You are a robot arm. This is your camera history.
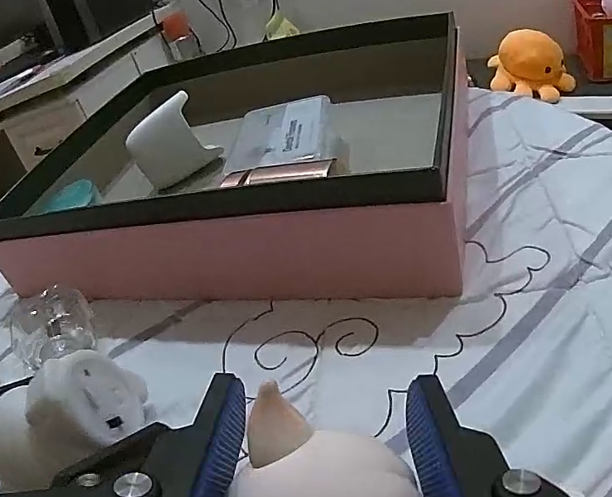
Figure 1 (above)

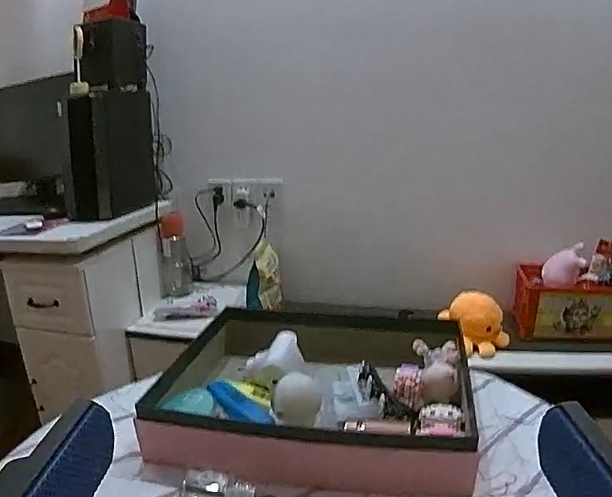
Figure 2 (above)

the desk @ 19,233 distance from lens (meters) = 1.239
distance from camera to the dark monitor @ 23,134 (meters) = 1.532
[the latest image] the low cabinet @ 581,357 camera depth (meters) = 1.136
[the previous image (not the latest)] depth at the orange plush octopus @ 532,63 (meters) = 0.921
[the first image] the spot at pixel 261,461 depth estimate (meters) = 0.089
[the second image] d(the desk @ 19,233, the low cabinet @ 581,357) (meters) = 1.518
